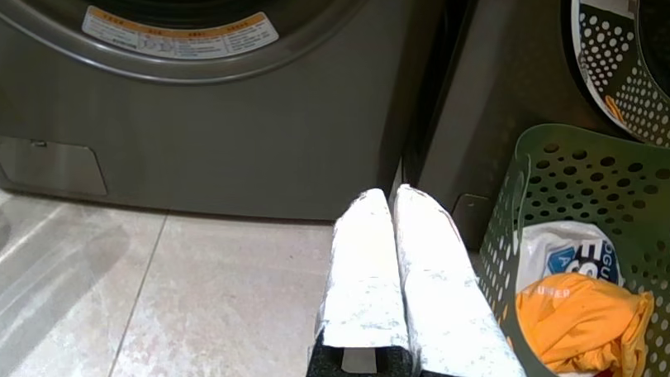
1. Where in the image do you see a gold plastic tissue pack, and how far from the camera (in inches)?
Gold plastic tissue pack not found.
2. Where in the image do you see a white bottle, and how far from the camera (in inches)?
White bottle not found.
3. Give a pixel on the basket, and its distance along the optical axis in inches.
x=651, y=291, 29.8 inches
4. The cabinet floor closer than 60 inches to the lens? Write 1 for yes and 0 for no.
Not found.
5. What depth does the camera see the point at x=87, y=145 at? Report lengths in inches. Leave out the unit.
31.7
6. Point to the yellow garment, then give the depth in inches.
x=581, y=325, 27.3 inches
